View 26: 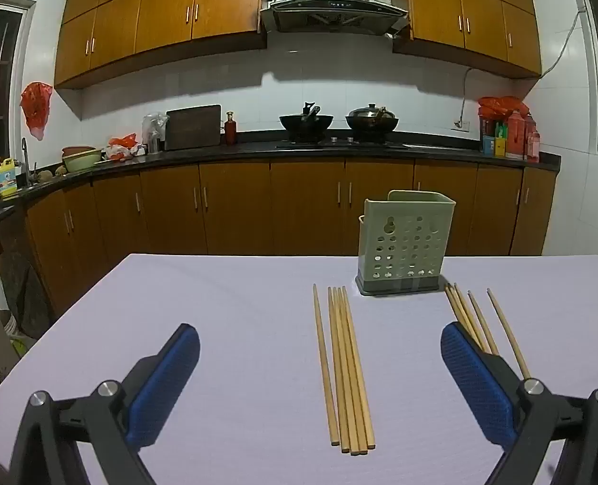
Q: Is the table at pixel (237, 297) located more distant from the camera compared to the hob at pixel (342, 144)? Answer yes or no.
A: No
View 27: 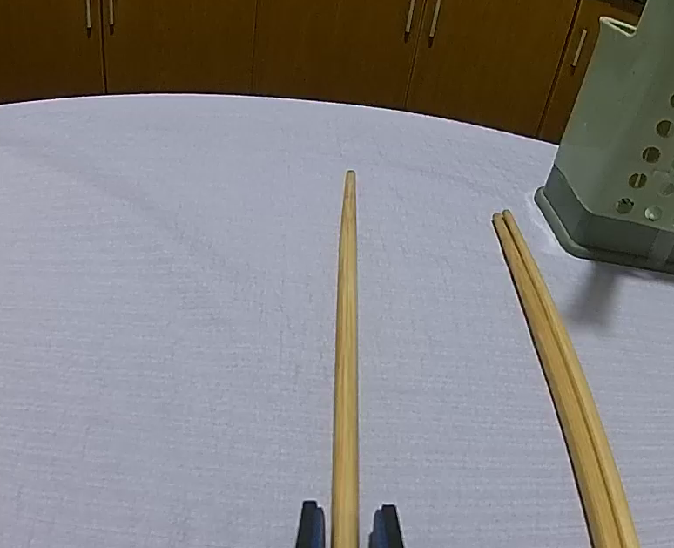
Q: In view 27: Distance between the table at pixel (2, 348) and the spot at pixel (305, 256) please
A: 0.4 ft
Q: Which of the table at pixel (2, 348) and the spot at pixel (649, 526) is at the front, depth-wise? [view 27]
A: The spot at pixel (649, 526).
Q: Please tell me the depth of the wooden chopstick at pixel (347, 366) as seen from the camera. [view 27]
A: 0.5 ft from the camera.
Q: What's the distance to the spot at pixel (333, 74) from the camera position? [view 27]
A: 4.3 ft or so.
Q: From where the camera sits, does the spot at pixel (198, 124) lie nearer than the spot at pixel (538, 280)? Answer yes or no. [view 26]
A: No
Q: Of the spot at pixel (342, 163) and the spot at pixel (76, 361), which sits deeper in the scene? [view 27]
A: The spot at pixel (342, 163) is more distant.
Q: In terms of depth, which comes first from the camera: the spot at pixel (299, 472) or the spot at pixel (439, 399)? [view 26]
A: Going with the spot at pixel (299, 472).
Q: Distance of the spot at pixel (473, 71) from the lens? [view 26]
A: That's 5.7 ft.
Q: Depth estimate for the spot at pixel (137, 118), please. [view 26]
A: The depth is 6.2 ft.
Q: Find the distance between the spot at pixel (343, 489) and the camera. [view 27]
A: 0.4 ft or so.
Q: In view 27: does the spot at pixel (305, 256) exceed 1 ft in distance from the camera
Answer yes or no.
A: No
